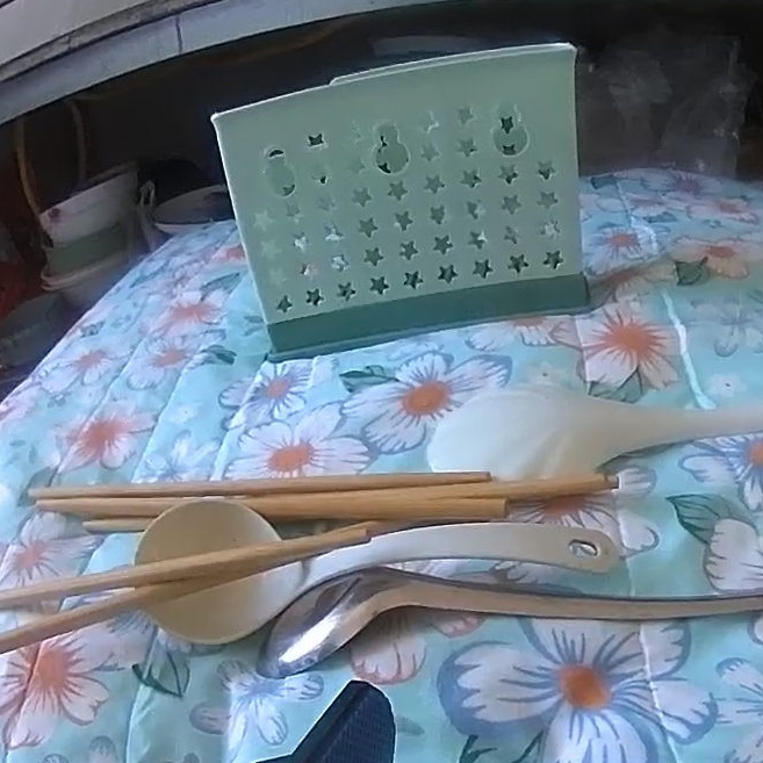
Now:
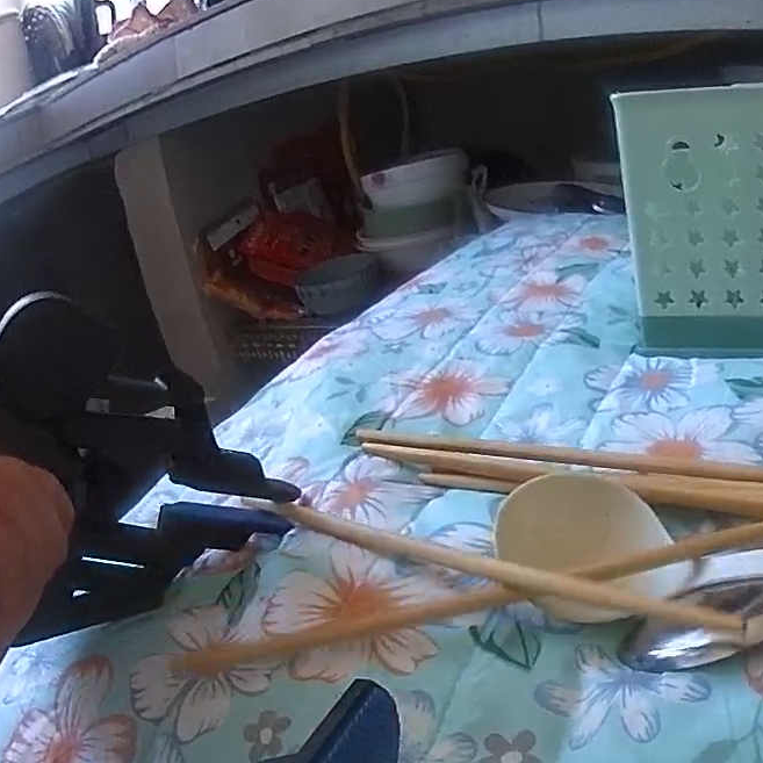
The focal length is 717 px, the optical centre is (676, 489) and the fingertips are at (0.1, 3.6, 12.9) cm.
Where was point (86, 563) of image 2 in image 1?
out of view
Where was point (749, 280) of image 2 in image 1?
[357, 271]
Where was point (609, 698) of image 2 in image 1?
[246, 709]
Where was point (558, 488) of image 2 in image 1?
[186, 518]
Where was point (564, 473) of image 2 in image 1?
[193, 501]
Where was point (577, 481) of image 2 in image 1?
[204, 507]
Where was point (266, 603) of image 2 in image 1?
out of view
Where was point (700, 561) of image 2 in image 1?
[307, 565]
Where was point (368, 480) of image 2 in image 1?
[41, 541]
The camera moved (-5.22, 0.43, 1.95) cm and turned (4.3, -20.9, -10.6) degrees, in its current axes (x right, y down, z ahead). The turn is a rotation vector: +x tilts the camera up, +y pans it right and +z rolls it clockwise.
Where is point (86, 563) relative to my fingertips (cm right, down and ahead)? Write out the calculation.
In image 1: out of view, so can't triangulate
Depth: about 20.4 cm
Right of the camera: about -22.7 cm
Down from the camera: about 2.8 cm
Offset = (right, down, depth) - fingertips = (-22.7, 2.8, 20.4) - (0.1, 3.6, 12.9) = (-22.8, -0.8, 7.5) cm
Between the fingers? no
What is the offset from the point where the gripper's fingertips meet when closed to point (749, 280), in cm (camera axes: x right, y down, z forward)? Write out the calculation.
In image 1: (357, 271)
Lens distortion: too large to triangulate
Depth: about 35.5 cm
Right of the camera: about 3.7 cm
Down from the camera: about -10.7 cm
Offset = (right, down, depth) - fingertips = (3.7, -10.7, 35.5) - (0.1, 3.6, 12.9) = (3.6, -14.3, 22.6) cm
Between the fingers? no
